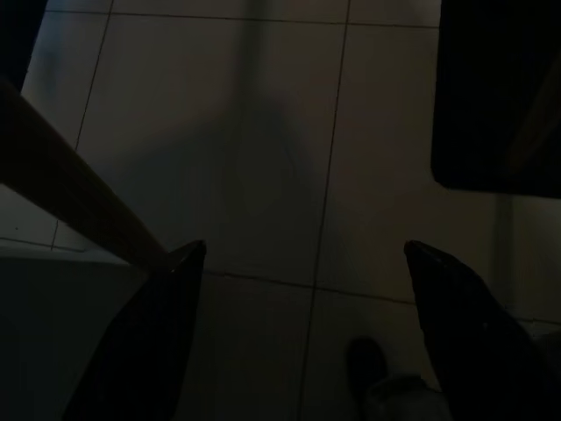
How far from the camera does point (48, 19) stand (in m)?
0.861

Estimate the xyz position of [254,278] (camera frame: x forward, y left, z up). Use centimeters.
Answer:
(67.7, 5.2, -12.8)

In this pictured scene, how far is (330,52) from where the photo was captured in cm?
76.4

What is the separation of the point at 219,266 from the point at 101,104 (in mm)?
479

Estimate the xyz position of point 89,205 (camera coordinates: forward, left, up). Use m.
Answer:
(0.292, 0.160, 0.005)

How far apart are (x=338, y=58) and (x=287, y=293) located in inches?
19.93

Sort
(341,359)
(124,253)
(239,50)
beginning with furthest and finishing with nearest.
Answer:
(239,50), (341,359), (124,253)

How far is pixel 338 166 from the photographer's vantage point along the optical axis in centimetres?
70.6

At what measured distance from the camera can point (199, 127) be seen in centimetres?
79.1

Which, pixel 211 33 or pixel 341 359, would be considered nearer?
pixel 341 359

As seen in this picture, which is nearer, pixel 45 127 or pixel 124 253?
pixel 45 127

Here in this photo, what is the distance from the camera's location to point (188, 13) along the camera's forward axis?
832 millimetres

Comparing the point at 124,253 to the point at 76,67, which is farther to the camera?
the point at 76,67

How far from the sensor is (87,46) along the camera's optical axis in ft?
2.751

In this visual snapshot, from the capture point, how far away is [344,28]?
2.524ft

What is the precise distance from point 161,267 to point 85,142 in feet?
2.782

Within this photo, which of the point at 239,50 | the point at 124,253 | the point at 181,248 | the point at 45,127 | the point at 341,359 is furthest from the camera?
the point at 239,50

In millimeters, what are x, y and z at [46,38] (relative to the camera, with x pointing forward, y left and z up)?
(853, 574, 423)

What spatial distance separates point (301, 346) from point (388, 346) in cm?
15.4

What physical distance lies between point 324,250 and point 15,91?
0.545m

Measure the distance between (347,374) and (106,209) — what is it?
1.652 ft

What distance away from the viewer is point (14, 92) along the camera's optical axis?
19.9cm

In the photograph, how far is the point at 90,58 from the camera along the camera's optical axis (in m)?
0.832
